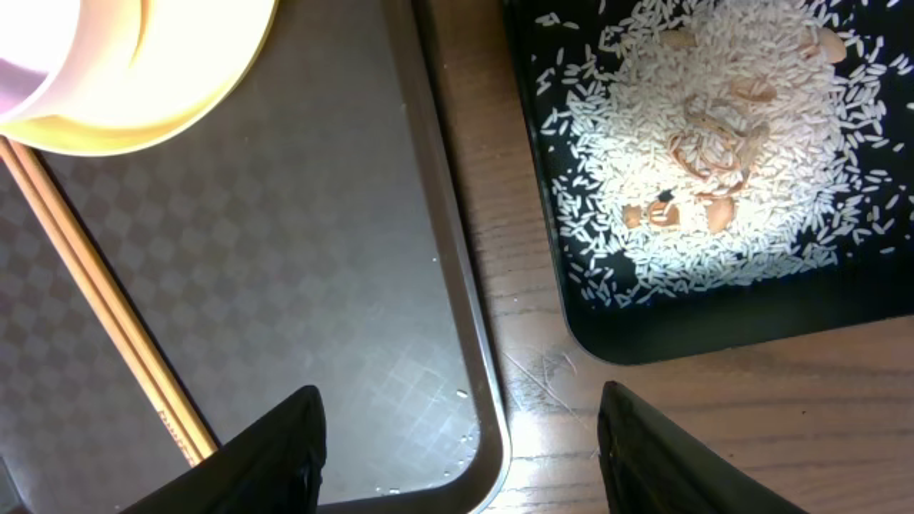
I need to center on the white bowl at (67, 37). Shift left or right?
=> left
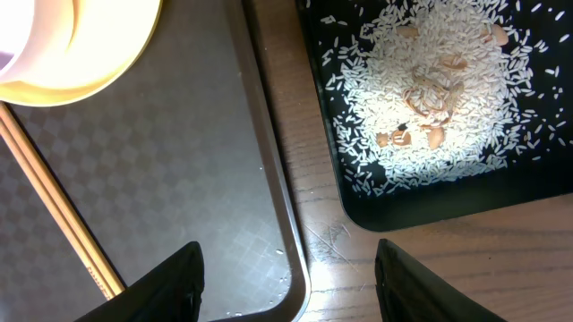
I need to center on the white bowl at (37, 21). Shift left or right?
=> left
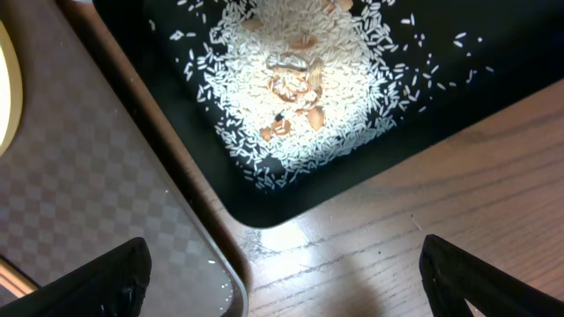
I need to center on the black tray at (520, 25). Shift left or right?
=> right
